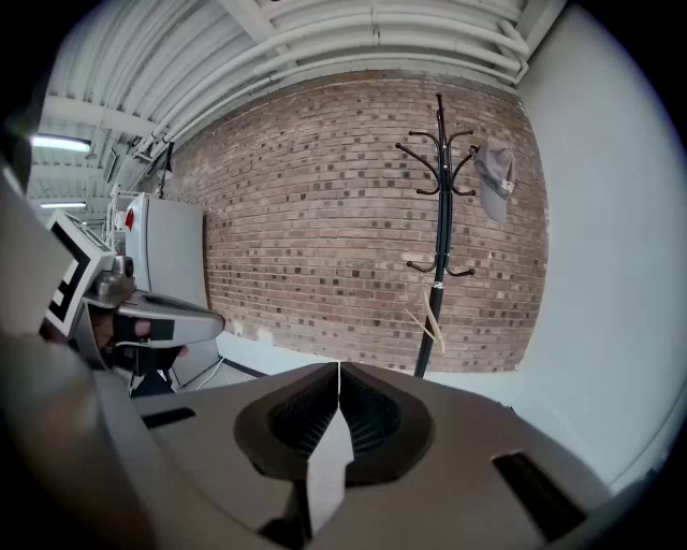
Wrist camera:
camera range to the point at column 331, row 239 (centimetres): 95
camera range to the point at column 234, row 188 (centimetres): 105
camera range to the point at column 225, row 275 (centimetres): 118
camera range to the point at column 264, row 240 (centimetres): 105
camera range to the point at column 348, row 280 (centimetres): 97
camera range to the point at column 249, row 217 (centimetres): 105
